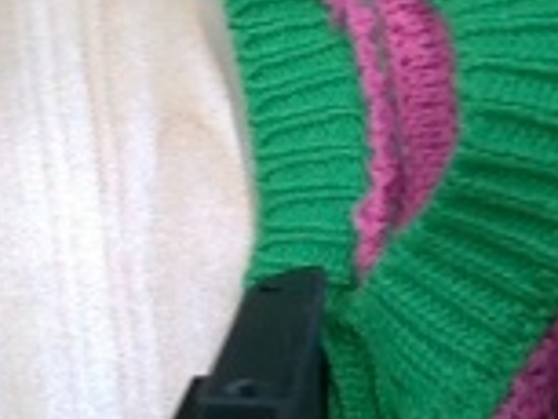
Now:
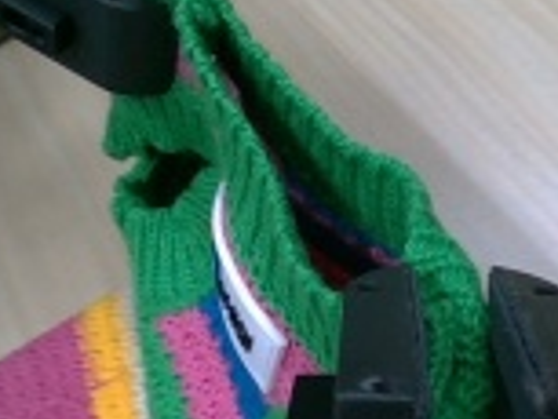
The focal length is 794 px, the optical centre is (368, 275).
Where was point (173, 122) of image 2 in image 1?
moved
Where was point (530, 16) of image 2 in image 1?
out of view
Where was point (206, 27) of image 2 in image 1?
moved
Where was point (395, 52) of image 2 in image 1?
out of view
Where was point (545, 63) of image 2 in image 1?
out of view
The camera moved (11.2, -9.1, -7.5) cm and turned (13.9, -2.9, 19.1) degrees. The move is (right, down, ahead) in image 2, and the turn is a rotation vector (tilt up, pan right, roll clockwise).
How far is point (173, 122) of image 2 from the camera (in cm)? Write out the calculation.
Same point in image 1: it moved, so can't triangulate
Depth ≈ 19.1 cm
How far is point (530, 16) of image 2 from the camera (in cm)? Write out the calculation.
Same point in image 1: out of view, so can't triangulate
Depth ≈ 26.9 cm
